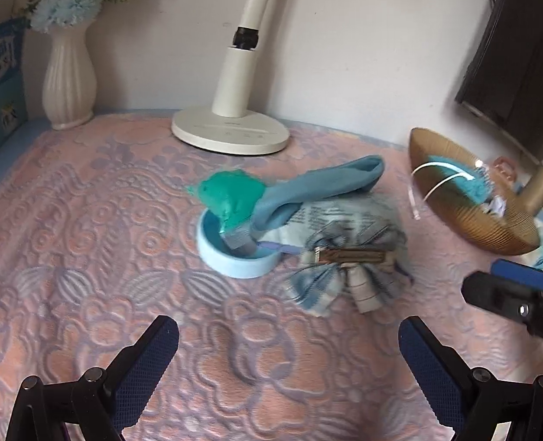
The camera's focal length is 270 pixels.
Tell me the distance from the viewpoint to the small light-blue bowl at pixel x=237, y=261.
6.8in
The blue-grey fabric bow hair clip at pixel x=348, y=275 or the gold bowl at pixel x=468, y=205, which one's closer?
The blue-grey fabric bow hair clip
Depth of the patterned cloth at pixel x=73, y=255 from the viewer?
6.2in
Please compare the spot at x=343, y=48 and the spot at x=491, y=145 and say which is nearer to the camera.
The spot at x=343, y=48
Which of the spot at x=141, y=54 or the spot at x=342, y=88 is the shorter distance from the camera?
The spot at x=141, y=54
Which is nearest the camera out of the spot at x=183, y=172 and the spot at x=248, y=366?
The spot at x=248, y=366
Quick one: depth of the spot at x=368, y=70?
15.8in
